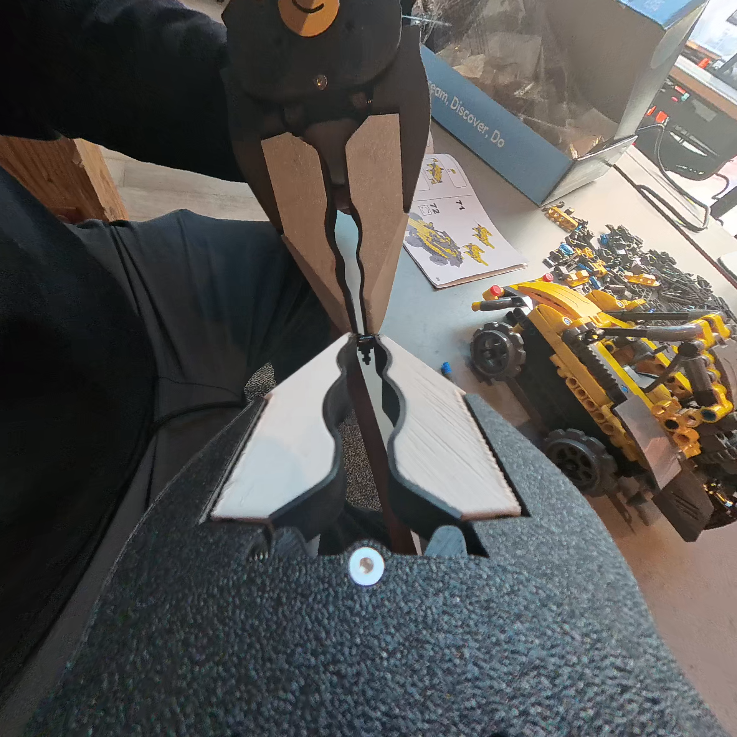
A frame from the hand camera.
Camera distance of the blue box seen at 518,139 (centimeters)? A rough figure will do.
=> 37 cm.
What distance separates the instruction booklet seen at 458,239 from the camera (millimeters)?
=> 301 mm.
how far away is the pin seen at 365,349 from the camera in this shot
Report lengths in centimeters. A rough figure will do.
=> 15 cm.
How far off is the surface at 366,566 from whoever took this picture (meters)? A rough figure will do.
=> 0.05 m.
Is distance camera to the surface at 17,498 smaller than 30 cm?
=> Yes.
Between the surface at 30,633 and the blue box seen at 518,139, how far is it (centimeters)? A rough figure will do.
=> 57 cm.
